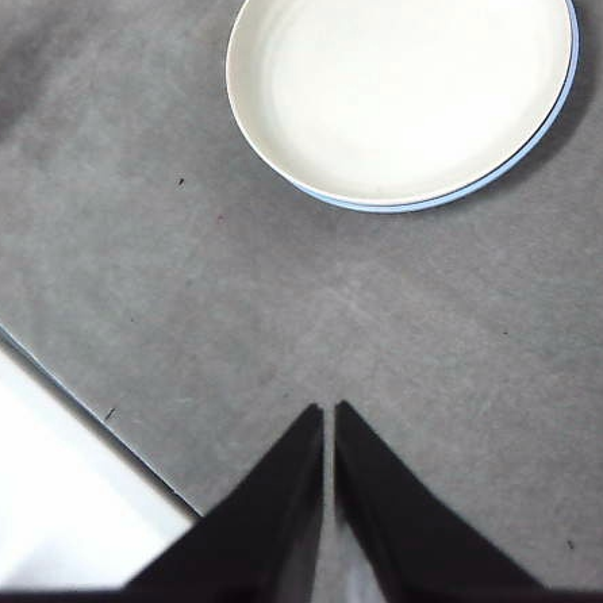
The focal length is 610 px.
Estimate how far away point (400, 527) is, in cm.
7.7
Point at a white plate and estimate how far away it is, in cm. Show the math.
Location: (394, 79)
Opposite edges: (227, 82), (571, 82)
Size in pixels = 571 - 227 = 344 px
True size ≈ 20.3 cm
Distance from the camera = focal length × true size / size in pixels = 610 × 20.3 / 344 = 36.0 cm
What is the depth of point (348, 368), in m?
0.34
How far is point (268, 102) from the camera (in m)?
0.40
